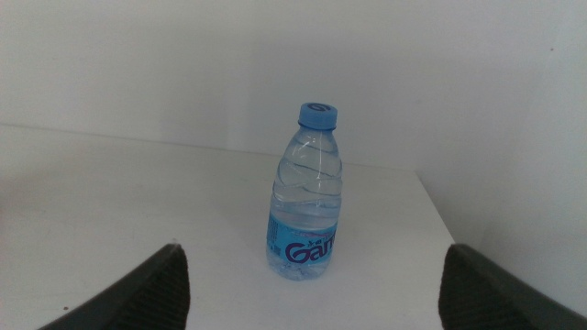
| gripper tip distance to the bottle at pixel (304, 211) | 23.9 cm. |
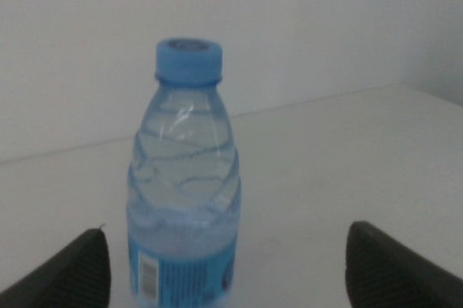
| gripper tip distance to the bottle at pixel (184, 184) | 7.5 cm. |
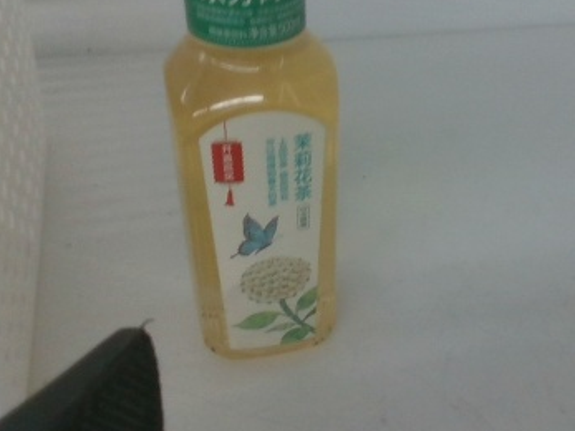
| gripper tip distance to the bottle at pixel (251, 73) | 14.9 cm. |
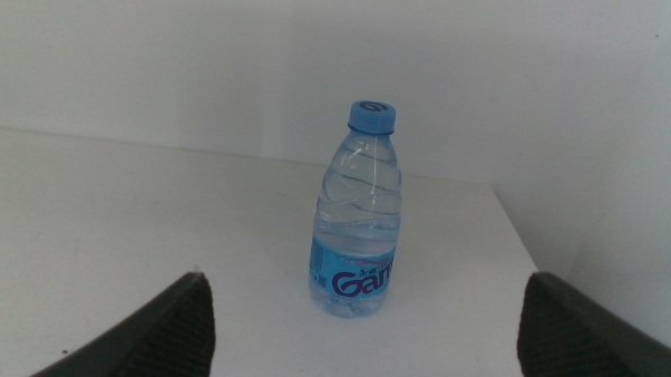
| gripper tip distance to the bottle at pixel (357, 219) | 23.6 cm. |
